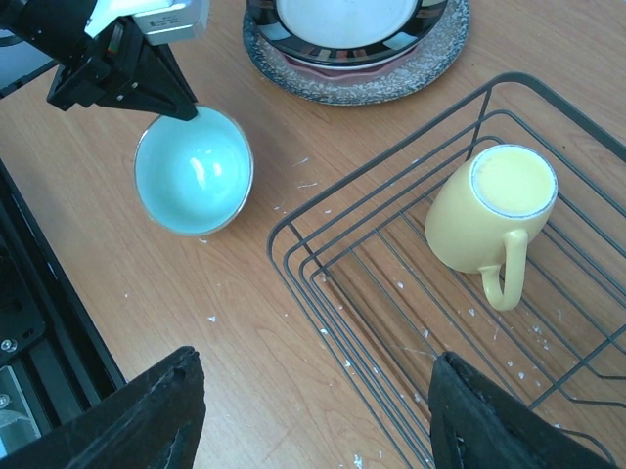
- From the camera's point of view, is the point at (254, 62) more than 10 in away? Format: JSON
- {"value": true}
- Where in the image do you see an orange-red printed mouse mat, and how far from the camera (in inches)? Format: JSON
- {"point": null, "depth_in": null}
